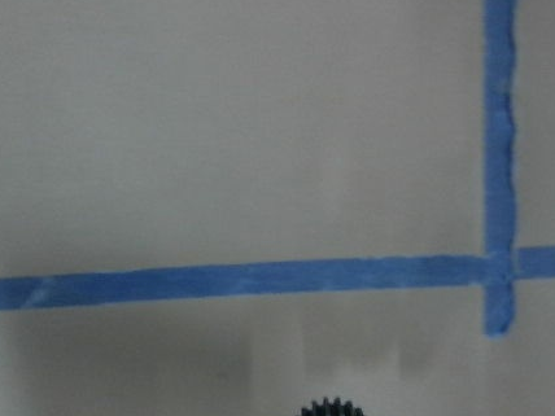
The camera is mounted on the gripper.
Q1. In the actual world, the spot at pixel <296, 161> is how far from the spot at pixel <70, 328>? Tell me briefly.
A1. I get 9.2 centimeters.

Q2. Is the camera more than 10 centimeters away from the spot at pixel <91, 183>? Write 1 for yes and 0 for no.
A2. 1

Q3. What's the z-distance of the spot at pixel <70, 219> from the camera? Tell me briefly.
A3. 19.1 centimeters.

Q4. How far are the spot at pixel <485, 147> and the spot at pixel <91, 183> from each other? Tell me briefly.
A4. Roughly 12.3 centimeters.

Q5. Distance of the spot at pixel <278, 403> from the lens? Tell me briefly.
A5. 19.9 centimeters or so.

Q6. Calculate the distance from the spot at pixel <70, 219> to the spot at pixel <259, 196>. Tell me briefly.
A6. Somewhere around 6.0 centimeters.

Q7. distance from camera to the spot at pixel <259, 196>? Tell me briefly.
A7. The spot at pixel <259, 196> sits about 19.0 centimeters away.

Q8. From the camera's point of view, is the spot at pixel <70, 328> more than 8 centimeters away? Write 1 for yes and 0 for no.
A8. 1

